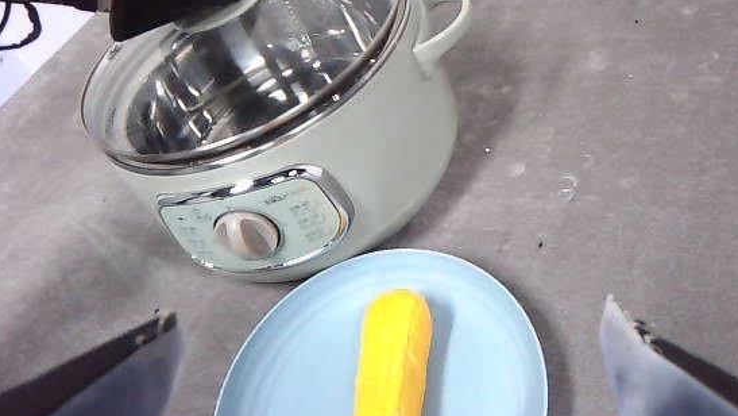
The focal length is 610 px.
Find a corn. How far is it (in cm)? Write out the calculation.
Location: (395, 328)
Edge pixels: (355, 398), (421, 405)
Size in pixels = sqrt((421 - 355)**2 + (405 - 398)**2) = 66 px
Physical size ~ 3.7 cm
Distance = focal length * physical size / size in pixels = 610 * 3.7 / 66 = 34.2 cm
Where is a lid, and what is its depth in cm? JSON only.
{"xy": [177, 95], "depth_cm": 49.0}
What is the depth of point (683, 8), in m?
0.514
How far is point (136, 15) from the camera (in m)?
0.371
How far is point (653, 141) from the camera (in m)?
0.433
